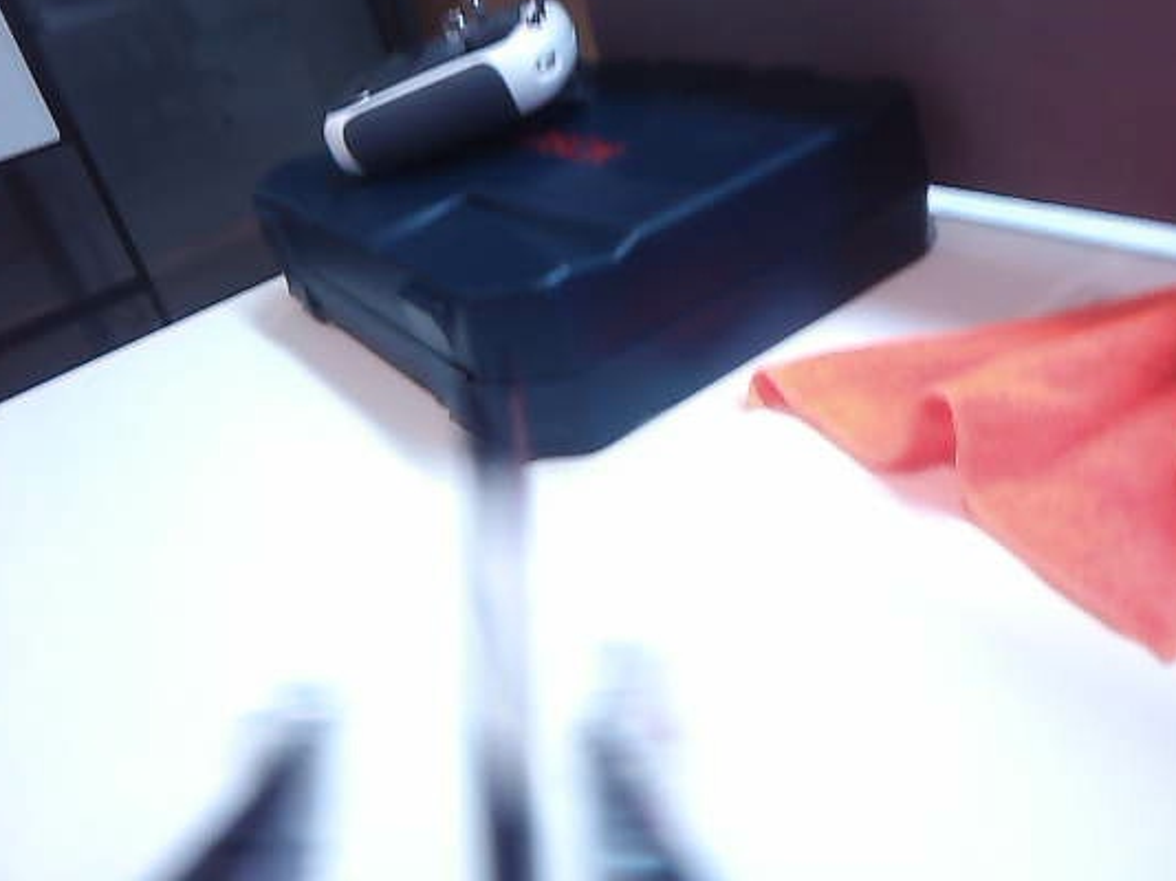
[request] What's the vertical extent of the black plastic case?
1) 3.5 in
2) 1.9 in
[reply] 1
